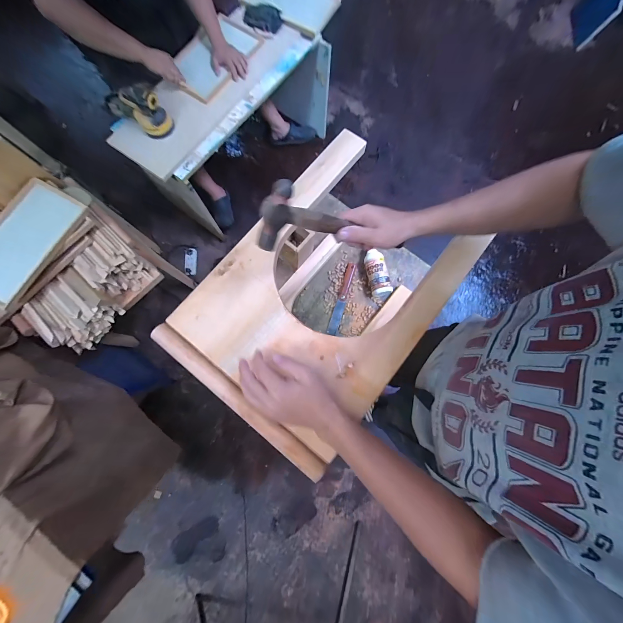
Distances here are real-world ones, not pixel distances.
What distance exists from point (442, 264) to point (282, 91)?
61.97 inches

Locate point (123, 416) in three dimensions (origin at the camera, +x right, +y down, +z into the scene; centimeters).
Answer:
(-73.4, 40.9, 103.3)

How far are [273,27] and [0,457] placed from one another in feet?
6.027

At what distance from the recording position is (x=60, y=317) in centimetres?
92.1

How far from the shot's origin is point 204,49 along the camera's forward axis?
3.814ft

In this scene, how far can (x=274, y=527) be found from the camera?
1.295 m

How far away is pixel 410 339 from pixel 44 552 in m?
0.883

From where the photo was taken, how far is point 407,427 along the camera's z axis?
61.6 cm

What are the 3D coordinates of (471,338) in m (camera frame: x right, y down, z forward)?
(0.240, 0.040, 0.396)

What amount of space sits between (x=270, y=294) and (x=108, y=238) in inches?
33.45

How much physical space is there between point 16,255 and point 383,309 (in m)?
1.262

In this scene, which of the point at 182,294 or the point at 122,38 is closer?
the point at 122,38

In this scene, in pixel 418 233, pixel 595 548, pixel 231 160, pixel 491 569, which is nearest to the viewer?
pixel 595 548

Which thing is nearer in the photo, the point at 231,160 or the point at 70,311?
the point at 70,311

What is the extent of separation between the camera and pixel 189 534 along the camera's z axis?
1320 mm

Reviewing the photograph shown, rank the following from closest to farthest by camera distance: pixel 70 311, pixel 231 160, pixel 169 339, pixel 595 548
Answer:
pixel 595 548 → pixel 169 339 → pixel 70 311 → pixel 231 160

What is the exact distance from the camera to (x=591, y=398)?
20.7 centimetres

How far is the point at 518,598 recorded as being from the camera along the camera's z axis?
0.732 ft

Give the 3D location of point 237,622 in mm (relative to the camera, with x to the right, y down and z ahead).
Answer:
(-352, 1480, 1260)

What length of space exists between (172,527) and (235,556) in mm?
346

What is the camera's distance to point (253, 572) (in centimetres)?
125.6

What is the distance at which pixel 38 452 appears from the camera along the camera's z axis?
70.1cm

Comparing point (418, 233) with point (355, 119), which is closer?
point (418, 233)
